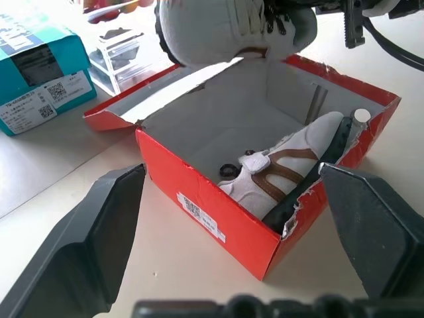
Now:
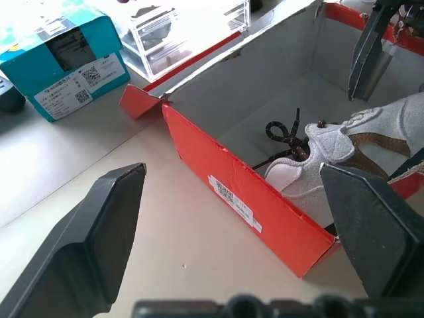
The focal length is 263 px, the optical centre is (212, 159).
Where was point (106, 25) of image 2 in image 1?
[75, 44]
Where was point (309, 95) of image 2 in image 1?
[265, 118]
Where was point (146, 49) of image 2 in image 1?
[115, 69]
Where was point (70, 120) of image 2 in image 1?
[32, 135]
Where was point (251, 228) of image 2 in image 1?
[216, 239]
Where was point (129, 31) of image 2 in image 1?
[98, 51]
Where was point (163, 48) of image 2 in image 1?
[131, 68]
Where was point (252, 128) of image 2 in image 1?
[215, 147]
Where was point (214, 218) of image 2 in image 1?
[182, 231]
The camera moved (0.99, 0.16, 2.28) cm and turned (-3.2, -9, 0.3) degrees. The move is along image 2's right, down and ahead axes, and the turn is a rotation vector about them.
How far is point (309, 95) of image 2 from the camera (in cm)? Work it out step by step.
Same point in image 1: (265, 118)
Lens distortion: small
Corrected for the turn = (265, 118) rotated by (3.2, 9, -0.3) degrees = (310, 100)
Disparity in y = 100 - 95 = 5 px, too small to triangulate
Depth by eye ~ 31.2 cm
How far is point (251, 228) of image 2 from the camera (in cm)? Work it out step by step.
Same point in image 1: (216, 239)
Lens distortion: small
Corrected for the turn = (216, 239) rotated by (3.2, 9, -0.3) degrees = (258, 224)
Disparity in x = 258 - 251 = 7 px, too small to triangulate
Depth by eye ~ 22.4 cm
